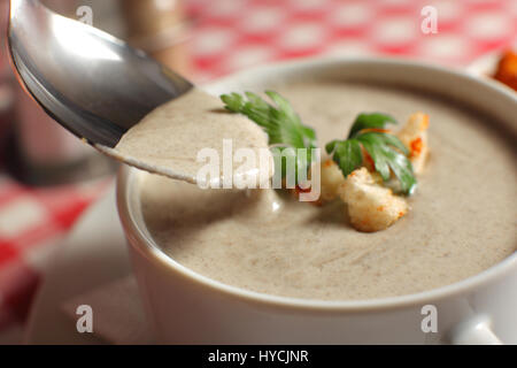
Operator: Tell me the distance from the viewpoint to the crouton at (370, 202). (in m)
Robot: 0.254 metres.
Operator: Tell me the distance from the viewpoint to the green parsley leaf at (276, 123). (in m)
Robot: 0.282 metres.
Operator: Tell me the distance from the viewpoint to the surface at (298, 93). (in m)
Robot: 0.332 metres.
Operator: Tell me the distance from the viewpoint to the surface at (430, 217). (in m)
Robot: 0.267 metres.
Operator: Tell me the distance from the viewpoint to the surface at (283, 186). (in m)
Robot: 0.279 metres.
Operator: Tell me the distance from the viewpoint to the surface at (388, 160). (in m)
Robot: 0.275 metres.
